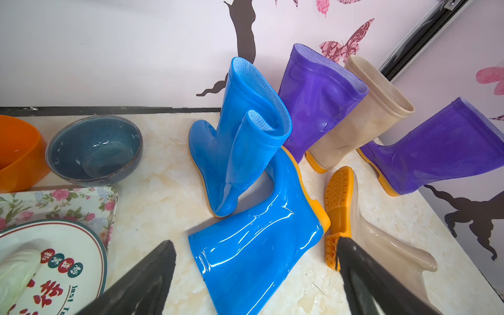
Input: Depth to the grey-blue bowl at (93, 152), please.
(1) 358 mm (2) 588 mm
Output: (1) 358 mm
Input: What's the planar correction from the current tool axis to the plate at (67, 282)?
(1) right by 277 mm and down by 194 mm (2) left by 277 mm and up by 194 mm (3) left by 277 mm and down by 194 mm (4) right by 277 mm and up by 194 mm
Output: (3) left by 277 mm and down by 194 mm
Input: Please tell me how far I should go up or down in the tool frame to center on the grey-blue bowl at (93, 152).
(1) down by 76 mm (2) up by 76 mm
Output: (1) down by 76 mm
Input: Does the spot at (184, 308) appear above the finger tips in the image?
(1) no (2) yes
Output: (1) no
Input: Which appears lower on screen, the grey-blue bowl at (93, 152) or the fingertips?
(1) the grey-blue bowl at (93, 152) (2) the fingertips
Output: (2) the fingertips
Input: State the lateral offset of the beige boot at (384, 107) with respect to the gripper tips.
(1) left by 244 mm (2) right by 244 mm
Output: (2) right by 244 mm
